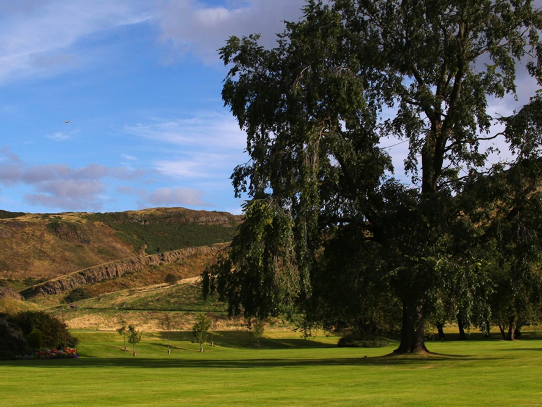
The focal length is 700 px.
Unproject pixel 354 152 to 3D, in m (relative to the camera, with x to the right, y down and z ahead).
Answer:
(3.37, -2.04, 28.42)

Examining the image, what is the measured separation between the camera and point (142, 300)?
3038 inches

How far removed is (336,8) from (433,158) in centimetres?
769

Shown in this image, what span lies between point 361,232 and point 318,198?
3.66 m

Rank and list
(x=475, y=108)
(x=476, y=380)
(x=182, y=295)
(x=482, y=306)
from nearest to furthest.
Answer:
1. (x=476, y=380)
2. (x=482, y=306)
3. (x=475, y=108)
4. (x=182, y=295)

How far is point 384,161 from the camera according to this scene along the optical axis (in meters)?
29.8

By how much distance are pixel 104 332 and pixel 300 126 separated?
115ft

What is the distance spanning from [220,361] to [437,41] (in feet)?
56.1

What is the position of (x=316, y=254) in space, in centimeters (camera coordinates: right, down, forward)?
(233, 261, 3579)

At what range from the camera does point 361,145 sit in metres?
29.7

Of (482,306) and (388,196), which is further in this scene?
(388,196)

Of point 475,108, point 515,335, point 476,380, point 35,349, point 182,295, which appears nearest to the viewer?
point 476,380

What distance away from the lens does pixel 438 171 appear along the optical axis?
30092mm

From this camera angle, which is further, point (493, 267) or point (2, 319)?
point (2, 319)

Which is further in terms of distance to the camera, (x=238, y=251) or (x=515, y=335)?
(x=515, y=335)

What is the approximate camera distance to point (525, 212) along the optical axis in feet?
87.4

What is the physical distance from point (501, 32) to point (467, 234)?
29.4ft

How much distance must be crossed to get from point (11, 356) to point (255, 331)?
81.0ft

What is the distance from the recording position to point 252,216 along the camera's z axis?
83.3ft

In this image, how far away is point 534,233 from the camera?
27.1m

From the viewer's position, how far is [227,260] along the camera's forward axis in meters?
28.2

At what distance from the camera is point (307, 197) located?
26031 mm

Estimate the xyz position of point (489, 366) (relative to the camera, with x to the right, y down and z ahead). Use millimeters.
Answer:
(7486, 5616, 23931)
